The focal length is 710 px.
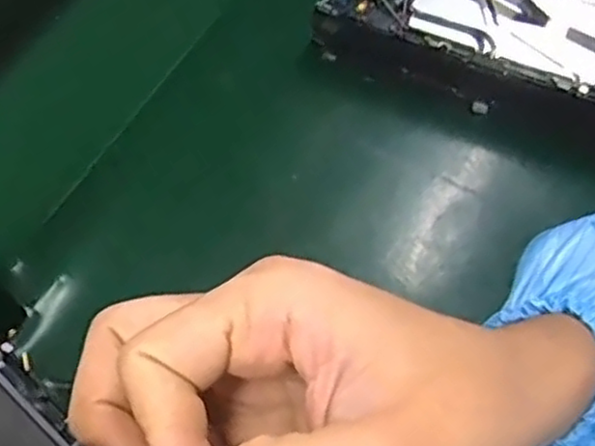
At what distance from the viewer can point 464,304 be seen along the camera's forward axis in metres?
0.454

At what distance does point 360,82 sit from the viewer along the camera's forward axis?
0.545 metres

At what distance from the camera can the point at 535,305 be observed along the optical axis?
251mm

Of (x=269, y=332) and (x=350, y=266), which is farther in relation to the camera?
(x=350, y=266)

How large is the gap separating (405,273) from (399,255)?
0.013 meters

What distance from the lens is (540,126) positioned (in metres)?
0.503

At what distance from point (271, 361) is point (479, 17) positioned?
403mm

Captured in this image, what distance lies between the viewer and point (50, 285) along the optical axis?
1.491ft

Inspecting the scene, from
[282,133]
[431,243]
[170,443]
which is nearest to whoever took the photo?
[170,443]

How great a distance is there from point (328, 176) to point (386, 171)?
0.133ft

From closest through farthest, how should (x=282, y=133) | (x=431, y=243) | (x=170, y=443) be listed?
(x=170, y=443) → (x=431, y=243) → (x=282, y=133)

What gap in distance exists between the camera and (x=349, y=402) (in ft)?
0.578

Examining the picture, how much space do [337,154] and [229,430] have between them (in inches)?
12.69

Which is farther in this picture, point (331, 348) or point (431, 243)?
point (431, 243)

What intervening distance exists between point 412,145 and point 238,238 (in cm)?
14.5

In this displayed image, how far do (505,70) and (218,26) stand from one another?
219 millimetres

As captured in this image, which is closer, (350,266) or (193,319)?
(193,319)

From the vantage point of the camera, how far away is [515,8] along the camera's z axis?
1.670ft

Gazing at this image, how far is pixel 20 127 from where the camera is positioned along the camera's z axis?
0.619m

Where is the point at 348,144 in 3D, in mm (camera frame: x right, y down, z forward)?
(36, -56, 519)

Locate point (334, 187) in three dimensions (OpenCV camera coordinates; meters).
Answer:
(0.025, -0.024, 0.499)

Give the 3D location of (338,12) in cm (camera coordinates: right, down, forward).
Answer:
(2.8, -15.0, 51.3)

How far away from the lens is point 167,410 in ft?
0.572
